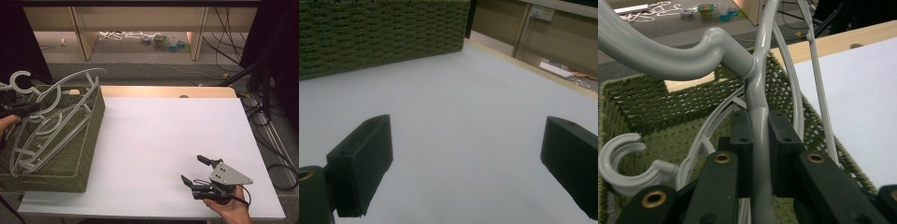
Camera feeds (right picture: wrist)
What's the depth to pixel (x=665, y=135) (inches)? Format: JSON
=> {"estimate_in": 14.0}
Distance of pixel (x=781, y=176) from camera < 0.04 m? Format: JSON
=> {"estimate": false}
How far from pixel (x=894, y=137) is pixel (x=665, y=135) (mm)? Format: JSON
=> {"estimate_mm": 418}
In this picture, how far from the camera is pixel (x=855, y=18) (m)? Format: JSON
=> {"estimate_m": 1.449}
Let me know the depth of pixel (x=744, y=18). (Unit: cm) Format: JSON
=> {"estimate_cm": 200.9}
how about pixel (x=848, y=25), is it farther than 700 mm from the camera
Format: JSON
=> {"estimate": true}
